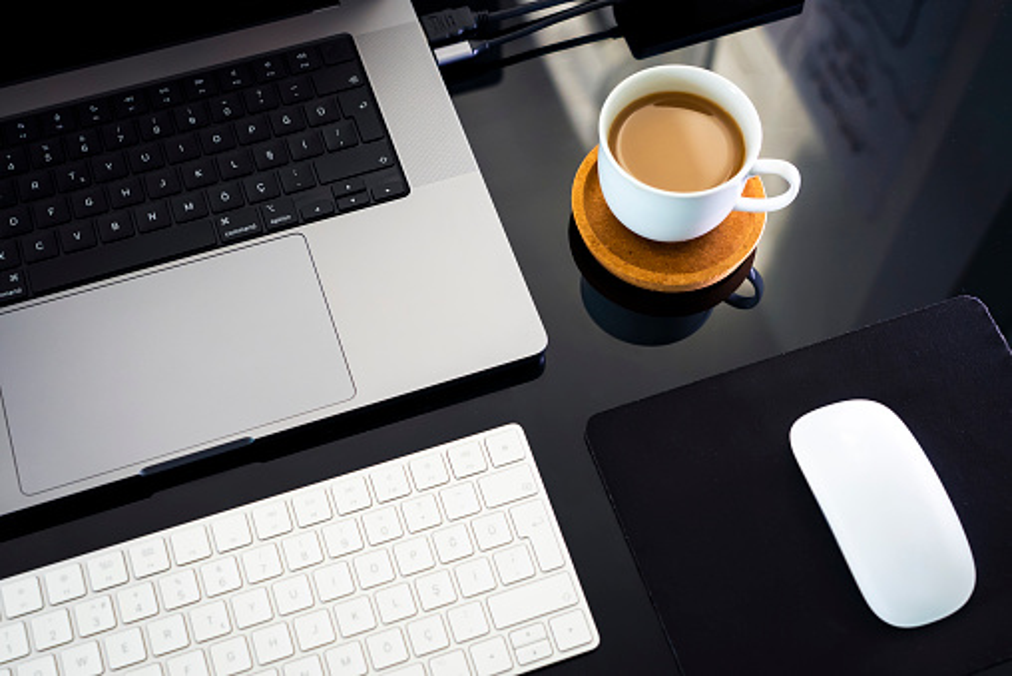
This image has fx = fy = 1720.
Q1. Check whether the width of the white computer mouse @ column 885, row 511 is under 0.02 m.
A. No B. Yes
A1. A. No

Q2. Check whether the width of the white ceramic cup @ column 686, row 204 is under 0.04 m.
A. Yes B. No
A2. B. No

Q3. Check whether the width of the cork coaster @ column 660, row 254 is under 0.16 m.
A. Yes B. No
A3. A. Yes

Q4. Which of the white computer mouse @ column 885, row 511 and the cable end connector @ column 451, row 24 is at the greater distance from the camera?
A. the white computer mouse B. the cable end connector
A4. B. the cable end connector

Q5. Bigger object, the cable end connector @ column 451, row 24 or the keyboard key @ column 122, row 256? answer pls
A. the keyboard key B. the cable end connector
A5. A. the keyboard key

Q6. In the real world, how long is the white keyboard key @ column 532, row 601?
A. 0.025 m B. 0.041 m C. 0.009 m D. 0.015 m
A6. B. 0.041 m

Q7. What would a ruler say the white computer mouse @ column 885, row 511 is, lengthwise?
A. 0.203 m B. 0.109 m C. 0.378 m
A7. B. 0.109 m

